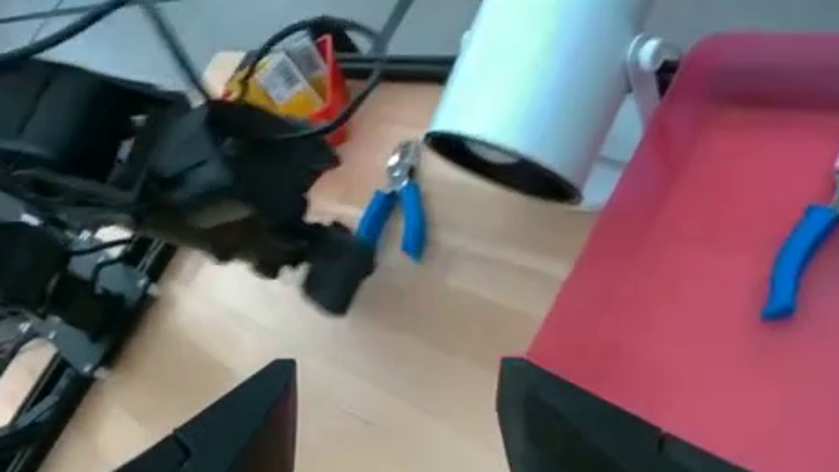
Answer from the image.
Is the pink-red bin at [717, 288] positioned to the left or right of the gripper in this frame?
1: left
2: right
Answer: 2: right
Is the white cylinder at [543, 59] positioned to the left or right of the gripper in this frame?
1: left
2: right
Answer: 2: right
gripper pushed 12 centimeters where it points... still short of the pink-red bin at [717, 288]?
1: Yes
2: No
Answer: 1: Yes
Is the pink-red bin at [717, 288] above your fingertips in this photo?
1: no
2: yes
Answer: 2: yes
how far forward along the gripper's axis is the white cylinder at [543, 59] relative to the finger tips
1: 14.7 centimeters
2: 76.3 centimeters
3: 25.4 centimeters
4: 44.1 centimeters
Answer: 3: 25.4 centimeters
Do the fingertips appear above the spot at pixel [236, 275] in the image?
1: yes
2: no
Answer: 2: no
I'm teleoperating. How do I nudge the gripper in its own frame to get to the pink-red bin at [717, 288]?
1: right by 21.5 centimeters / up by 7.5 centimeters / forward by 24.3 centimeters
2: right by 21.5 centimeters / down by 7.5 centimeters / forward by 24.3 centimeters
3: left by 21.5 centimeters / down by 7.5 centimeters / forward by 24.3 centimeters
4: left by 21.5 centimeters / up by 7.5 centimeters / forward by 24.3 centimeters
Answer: 2: right by 21.5 centimeters / down by 7.5 centimeters / forward by 24.3 centimeters
